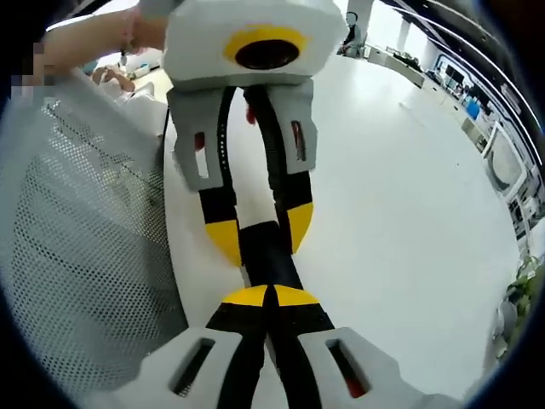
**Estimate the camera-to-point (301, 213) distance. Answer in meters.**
0.130 metres.

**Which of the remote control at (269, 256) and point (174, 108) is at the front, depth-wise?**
Point (174, 108).

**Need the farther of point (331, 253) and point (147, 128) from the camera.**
Point (147, 128).

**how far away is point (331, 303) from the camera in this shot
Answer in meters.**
0.136 metres.

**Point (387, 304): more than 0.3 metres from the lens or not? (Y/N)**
N.

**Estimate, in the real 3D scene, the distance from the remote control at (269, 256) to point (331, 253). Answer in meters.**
0.063 metres.

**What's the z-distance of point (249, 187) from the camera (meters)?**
0.191 metres.

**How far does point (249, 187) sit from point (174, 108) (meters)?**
0.122 metres.

